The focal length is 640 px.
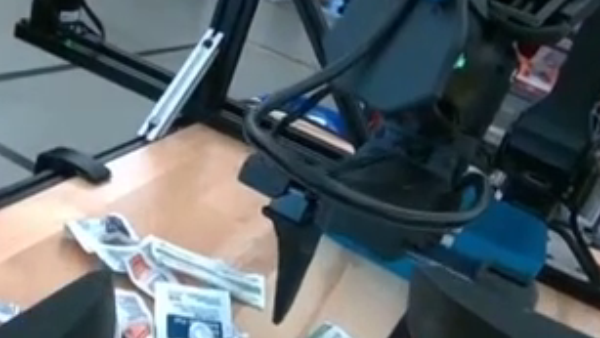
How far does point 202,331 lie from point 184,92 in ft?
1.193

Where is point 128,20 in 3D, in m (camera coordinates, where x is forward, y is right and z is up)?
(3.395, -0.953, 0.821)

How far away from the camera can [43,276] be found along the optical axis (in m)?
0.388

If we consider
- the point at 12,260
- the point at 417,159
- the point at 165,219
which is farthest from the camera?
the point at 165,219

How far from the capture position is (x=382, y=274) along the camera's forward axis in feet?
1.883

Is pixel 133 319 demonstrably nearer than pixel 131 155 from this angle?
Yes

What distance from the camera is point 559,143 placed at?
626 mm

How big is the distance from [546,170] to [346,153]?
0.717 ft

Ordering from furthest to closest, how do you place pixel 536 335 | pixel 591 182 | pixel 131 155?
1. pixel 591 182
2. pixel 131 155
3. pixel 536 335

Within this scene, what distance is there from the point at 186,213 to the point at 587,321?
0.393 meters

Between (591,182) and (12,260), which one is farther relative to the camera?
(591,182)

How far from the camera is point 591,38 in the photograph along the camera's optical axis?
591 mm

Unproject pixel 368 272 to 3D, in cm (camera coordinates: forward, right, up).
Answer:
(56.3, 5.7, -9.0)

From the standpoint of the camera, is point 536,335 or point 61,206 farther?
point 61,206

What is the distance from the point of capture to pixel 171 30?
350.0 cm

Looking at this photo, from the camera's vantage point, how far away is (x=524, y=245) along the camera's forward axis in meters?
0.591

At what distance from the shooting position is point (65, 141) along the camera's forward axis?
242.0 centimetres

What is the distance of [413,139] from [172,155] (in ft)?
1.101

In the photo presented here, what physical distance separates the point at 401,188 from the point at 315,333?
0.514 feet

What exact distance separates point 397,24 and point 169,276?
23.6cm

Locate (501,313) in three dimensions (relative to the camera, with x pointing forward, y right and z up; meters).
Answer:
(0.089, 0.026, -0.019)

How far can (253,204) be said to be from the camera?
602 millimetres

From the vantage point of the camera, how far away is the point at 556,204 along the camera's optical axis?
2.148ft
